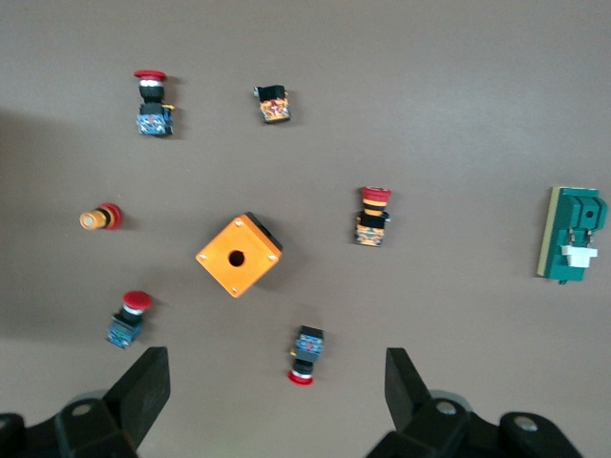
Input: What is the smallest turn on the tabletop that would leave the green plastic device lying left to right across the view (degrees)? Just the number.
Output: 86
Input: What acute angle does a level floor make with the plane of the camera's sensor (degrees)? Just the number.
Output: 11
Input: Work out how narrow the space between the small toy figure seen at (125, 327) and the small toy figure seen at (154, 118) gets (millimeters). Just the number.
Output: 219
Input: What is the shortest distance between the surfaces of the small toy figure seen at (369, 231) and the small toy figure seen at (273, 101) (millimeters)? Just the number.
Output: 126
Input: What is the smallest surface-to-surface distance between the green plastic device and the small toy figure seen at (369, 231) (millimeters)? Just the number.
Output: 208
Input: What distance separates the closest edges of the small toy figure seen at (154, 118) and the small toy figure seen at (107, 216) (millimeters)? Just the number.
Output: 112
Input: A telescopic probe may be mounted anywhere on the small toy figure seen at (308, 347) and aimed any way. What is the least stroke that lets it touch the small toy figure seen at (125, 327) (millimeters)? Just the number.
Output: 209
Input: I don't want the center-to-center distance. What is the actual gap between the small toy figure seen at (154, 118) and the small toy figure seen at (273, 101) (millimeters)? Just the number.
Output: 109
